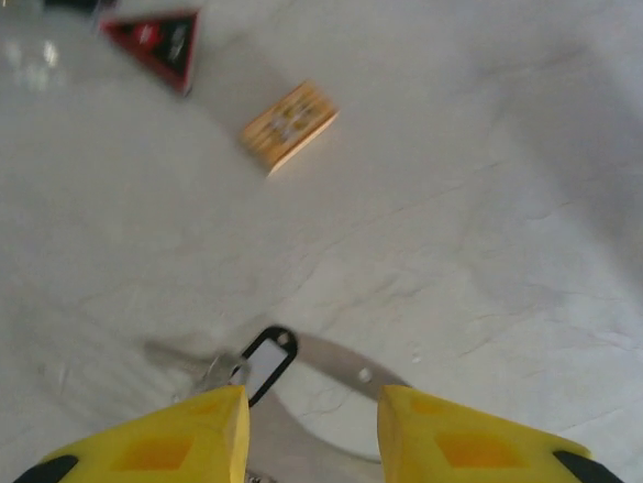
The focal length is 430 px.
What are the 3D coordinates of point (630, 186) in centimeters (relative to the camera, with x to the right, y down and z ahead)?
(26.5, -4.7, 37.5)

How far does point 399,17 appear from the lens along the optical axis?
333 millimetres

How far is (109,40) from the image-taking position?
0.796 ft

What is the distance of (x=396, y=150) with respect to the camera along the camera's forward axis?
11.60 inches

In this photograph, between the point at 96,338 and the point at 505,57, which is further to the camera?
the point at 505,57

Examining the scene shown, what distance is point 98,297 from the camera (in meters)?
0.204

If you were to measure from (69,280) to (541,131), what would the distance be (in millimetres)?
352

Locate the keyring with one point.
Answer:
(263, 362)

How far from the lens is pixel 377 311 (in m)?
0.255

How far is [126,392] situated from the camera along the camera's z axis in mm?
197

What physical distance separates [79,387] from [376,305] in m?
0.159

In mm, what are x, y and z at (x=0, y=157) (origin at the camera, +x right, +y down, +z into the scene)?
(-158, -41, 206)

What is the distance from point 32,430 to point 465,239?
0.863 feet

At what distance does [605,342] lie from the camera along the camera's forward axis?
0.313 metres

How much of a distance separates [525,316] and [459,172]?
0.356 ft

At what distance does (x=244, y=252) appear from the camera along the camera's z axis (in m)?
0.237

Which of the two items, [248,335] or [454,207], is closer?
[248,335]

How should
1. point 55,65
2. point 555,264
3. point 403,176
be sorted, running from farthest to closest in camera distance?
point 555,264 → point 403,176 → point 55,65
